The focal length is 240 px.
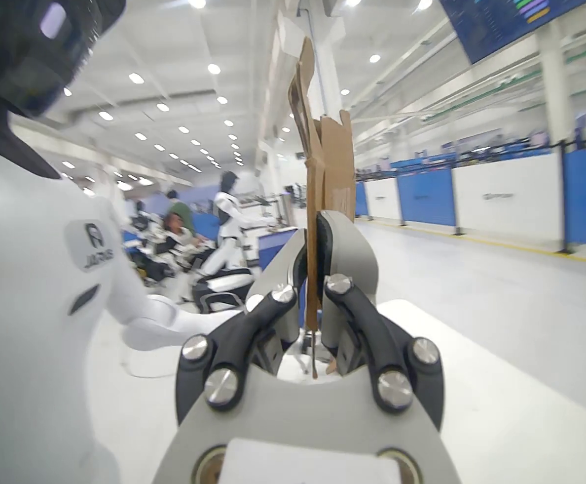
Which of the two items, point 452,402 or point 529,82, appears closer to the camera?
point 452,402

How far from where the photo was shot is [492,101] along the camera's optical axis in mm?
3489

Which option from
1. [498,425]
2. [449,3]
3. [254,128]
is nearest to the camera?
[498,425]

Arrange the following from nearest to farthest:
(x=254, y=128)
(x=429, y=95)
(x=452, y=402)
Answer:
(x=452, y=402) < (x=429, y=95) < (x=254, y=128)

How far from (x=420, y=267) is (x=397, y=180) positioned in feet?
7.728

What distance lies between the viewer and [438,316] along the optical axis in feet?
6.613

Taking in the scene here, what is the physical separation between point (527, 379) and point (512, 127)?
4.534 metres

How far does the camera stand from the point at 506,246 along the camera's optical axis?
3.111 meters

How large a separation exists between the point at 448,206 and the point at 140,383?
4447mm

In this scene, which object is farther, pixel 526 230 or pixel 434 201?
pixel 434 201

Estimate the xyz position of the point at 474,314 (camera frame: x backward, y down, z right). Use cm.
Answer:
(-192.1, 61.4, 152.9)

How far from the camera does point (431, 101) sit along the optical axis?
4.445 metres

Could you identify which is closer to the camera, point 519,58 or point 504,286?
point 504,286

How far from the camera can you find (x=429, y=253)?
3493mm

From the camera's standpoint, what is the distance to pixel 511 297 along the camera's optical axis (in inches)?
79.02

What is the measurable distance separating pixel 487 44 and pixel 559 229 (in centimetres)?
224.1

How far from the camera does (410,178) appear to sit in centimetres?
440.4

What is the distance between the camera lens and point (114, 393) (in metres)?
1.635

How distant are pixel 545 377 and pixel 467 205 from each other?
2.774 m

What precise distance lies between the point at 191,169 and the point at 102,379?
6.058m

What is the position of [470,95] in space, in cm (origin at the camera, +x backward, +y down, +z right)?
(-378.3, -254.2, 310.0)

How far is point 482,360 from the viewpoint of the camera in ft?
2.101

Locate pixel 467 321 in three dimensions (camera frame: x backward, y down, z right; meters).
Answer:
(-1.875, 0.649, 1.427)
